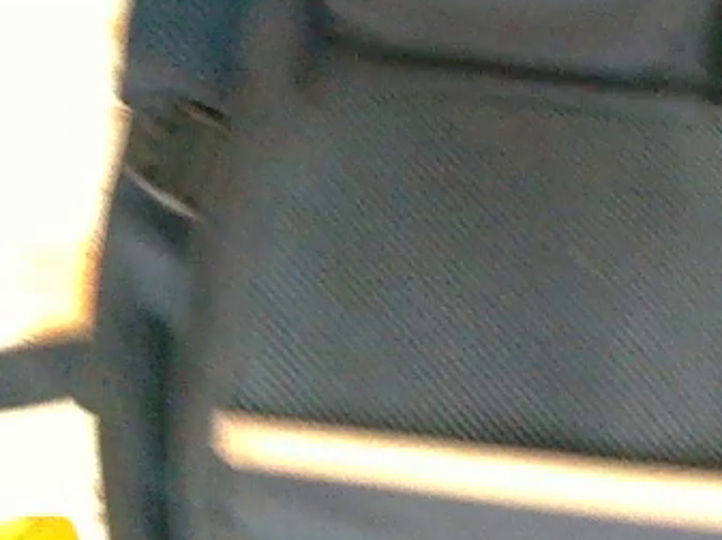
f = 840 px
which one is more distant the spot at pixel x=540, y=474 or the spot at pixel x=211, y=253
The spot at pixel x=211, y=253.
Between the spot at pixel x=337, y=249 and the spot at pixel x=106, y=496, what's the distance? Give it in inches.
4.0 in.
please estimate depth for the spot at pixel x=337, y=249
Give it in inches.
8.4 in.
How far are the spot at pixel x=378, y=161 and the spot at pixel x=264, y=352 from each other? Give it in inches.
2.3 in.
